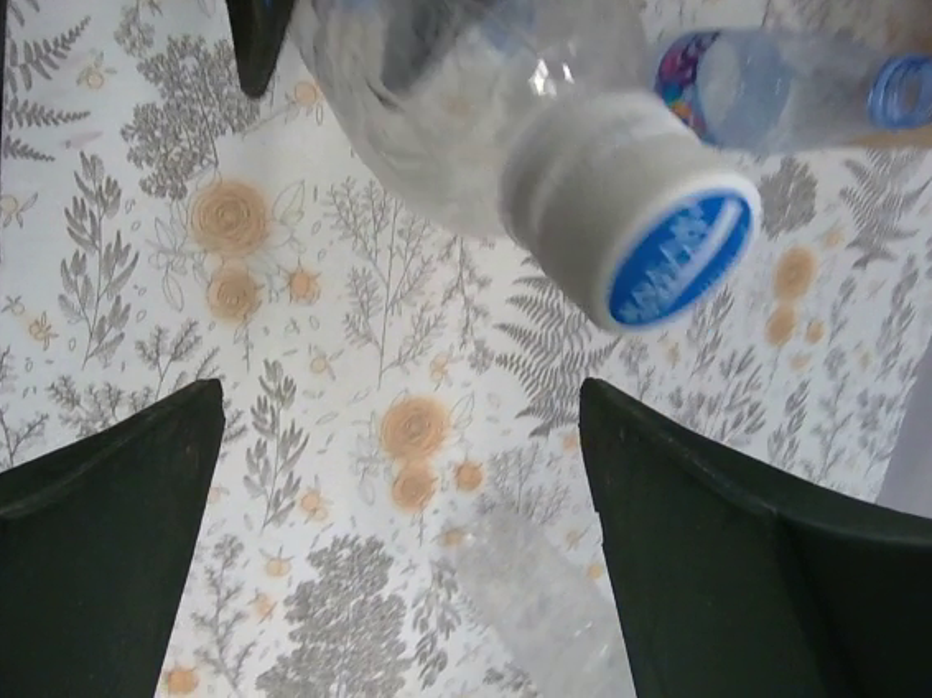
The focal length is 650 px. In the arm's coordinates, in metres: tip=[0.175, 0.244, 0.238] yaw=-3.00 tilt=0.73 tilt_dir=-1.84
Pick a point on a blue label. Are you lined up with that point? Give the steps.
Blue label: pixel (685, 254)
Spot straight below the gripper: (269, 261)
Gap right in the image ~ 0.018 m
Gap up in the image ~ 0.039 m
Image right, in the arm's axes = (cos(yaw), sin(yaw)) = (cos(-3.00), sin(-3.00)) = (-0.990, -0.141)
Image up, in the arm's axes = (-sin(yaw), cos(yaw)) = (0.141, -0.990)
Move = gap right * image right + gap up * image up = 0.018 * (-0.990, -0.141) + 0.039 * (0.141, -0.990) = (-0.012, -0.041) m
Target = tip + move = (0.175, 0.244) + (-0.012, -0.041) = (0.163, 0.203) m
Distance to move = sqrt((-0.012)**2 + (-0.041)**2) = 0.043 m
Lined up (within 0.02 m)? 0.043 >= 0.02, so no
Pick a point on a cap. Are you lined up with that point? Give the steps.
Cap: pixel (629, 211)
Spot straight below the gripper: (269, 261)
Gap right in the image ~ 0.008 m
Gap up in the image ~ 0.045 m
Image right, in the arm's axes = (cos(yaw), sin(yaw)) = (cos(-3.00), sin(-3.00)) = (-0.990, -0.141)
Image up, in the arm's axes = (-sin(yaw), cos(yaw)) = (0.141, -0.990)
Move = gap right * image right + gap up * image up = 0.008 * (-0.990, -0.141) + 0.045 * (0.141, -0.990) = (-0.002, -0.046) m
Target = tip + move = (0.175, 0.244) + (-0.002, -0.046) = (0.173, 0.198) m
Distance to move = sqrt((-0.002)**2 + (-0.046)**2) = 0.046 m
Lined up (within 0.02 m)? 0.046 >= 0.02, so no
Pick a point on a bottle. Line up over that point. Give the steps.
Bottle: pixel (754, 89)
Spot straight below the gripper: (269, 261)
Gap right in the image ~ 0.228 m
Gap up in the image ~ 0.089 m
Image right, in the arm's axes = (cos(yaw), sin(yaw)) = (cos(-3.00), sin(-3.00)) = (-0.990, -0.141)
Image up, in the arm's axes = (-sin(yaw), cos(yaw)) = (0.141, -0.990)
Move = gap right * image right + gap up * image up = 0.228 * (-0.990, -0.141) + 0.089 * (0.141, -0.990) = (-0.213, -0.120) m
Target = tip + move = (0.175, 0.244) + (-0.213, -0.120) = (-0.038, 0.124) m
Distance to move = sqrt((-0.213)**2 + (-0.120)**2) = 0.244 m
Already lined up (within 0.02 m)? 0.244 >= 0.02, so no
